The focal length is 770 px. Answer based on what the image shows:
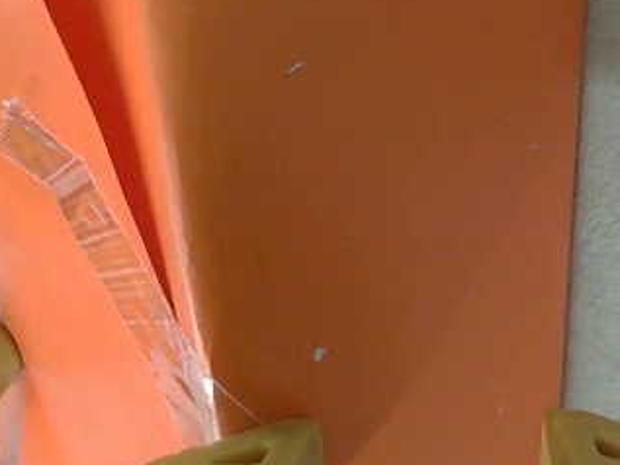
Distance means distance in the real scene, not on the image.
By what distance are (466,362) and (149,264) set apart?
5.0 cm

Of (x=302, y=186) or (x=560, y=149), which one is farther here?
(x=560, y=149)

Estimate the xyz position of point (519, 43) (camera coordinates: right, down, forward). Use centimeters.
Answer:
(2.7, -2.5, 9.7)

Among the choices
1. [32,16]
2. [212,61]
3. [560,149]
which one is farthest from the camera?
[560,149]

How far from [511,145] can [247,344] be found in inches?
1.78

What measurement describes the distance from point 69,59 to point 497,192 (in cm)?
5.6

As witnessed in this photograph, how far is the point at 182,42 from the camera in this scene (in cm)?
7.1

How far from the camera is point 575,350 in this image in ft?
0.452

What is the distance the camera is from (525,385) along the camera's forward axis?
12.7 centimetres

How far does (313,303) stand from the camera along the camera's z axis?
89 mm

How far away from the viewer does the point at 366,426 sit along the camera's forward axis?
0.337ft

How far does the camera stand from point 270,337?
8.7cm

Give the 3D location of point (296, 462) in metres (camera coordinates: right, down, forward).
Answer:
(-0.001, 0.024, 0.082)

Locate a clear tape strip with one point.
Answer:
(100, 233)

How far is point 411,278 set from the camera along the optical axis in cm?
9.8

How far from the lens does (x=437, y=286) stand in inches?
4.03

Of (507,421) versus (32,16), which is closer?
(32,16)
